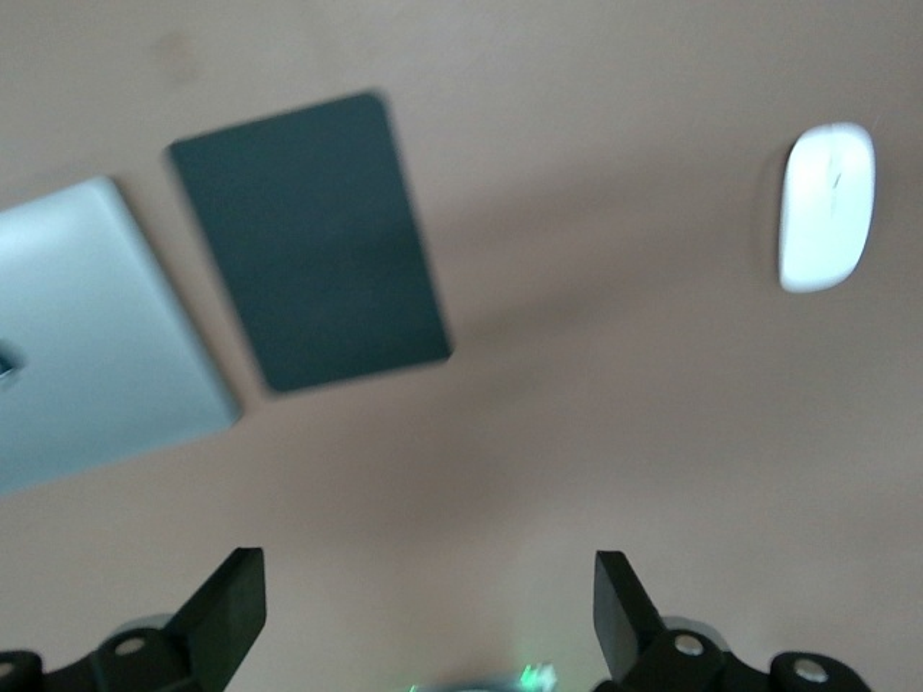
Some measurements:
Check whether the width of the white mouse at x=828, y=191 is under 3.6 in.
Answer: Yes.
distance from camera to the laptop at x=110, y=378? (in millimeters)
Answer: Maybe 456 mm.
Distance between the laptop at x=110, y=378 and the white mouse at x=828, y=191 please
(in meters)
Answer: 0.568 m
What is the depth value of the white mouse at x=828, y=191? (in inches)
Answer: Estimated at 15.3 in.
